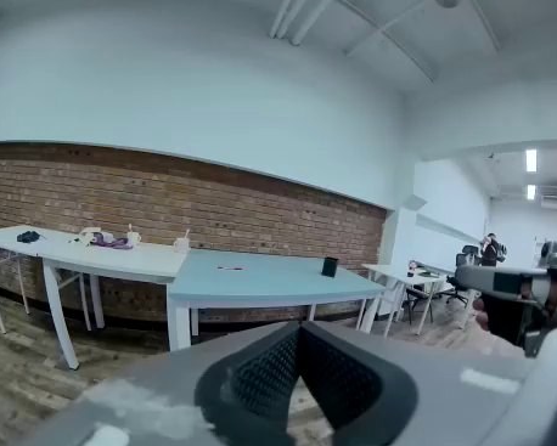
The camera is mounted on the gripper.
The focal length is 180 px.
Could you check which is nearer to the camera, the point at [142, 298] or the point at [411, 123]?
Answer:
The point at [142, 298].
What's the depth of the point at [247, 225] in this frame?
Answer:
1.5 metres.
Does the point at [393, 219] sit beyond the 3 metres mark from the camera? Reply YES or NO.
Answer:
NO.
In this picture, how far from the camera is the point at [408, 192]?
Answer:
1.8 metres.
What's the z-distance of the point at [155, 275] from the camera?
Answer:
0.8 metres.
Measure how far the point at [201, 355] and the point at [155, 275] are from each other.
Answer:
0.9 metres.
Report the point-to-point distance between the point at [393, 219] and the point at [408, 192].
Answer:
0.4 metres.
